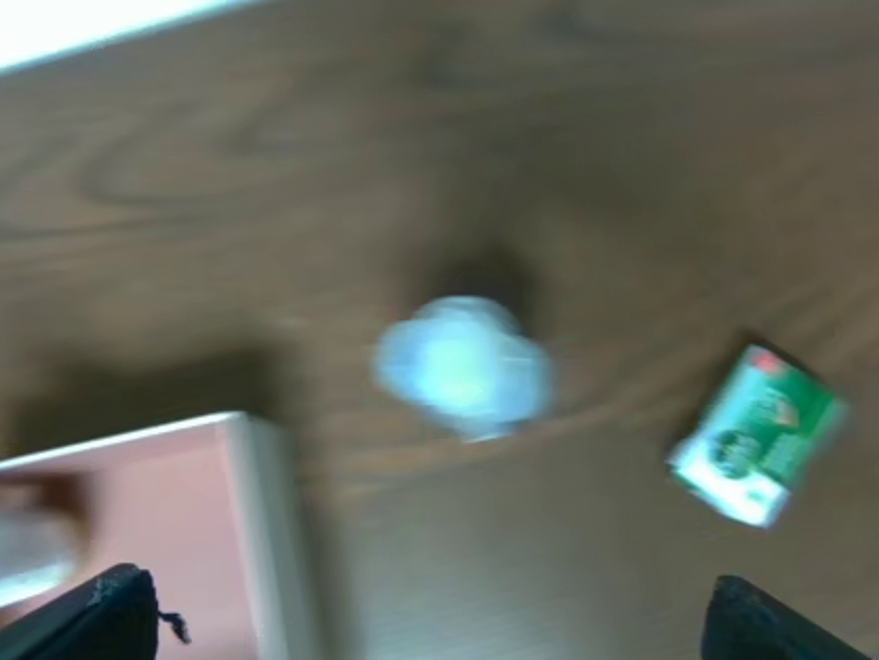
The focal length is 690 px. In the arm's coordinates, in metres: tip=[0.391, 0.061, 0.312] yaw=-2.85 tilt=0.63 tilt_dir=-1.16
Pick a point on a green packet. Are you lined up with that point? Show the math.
Green packet: at (772, 418)
Going straight down, the gripper lands at: (470, 537)
Gap right in the picture ≈ 0.169 m
Gap up in the picture ≈ 0.066 m
Picture right, in the arm's axes = (cos(yaw), sin(yaw)) = (cos(-2.85), sin(-2.85)) = (-0.958, -0.287)
Picture up, in the arm's axes = (-sin(yaw), cos(yaw)) = (0.287, -0.958)
Move = gap right × picture right + gap up × picture up = 0.169 × (-0.958, -0.287) + 0.066 × (0.287, -0.958) = (-0.143, -0.112) m
Target = tip + move = (0.391, 0.061) + (-0.143, -0.112) = (0.248, -0.051) m
Length of the move = √((-0.143)² + (-0.112)²) = 0.182 m
Lined up (within 0.02 m)? 0.182 ≥ 0.02, so no
